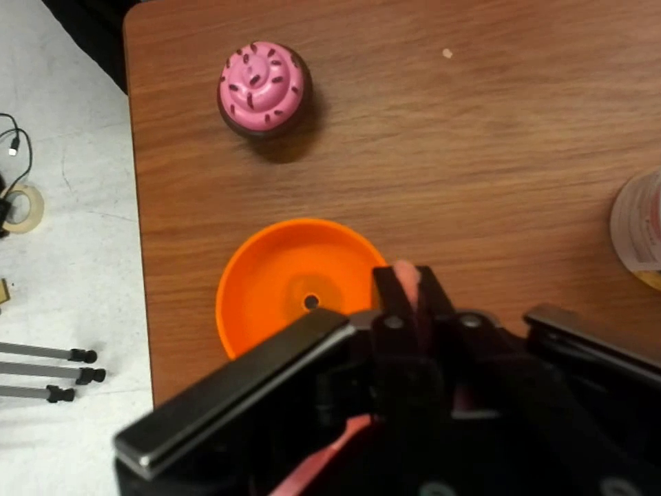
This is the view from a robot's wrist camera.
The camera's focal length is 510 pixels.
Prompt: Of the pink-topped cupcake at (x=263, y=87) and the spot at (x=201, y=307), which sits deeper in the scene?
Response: the spot at (x=201, y=307)

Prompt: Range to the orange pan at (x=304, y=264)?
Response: 272 mm

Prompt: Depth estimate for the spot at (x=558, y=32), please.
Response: 264 mm

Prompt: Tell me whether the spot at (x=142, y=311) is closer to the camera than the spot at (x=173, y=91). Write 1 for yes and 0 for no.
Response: 0

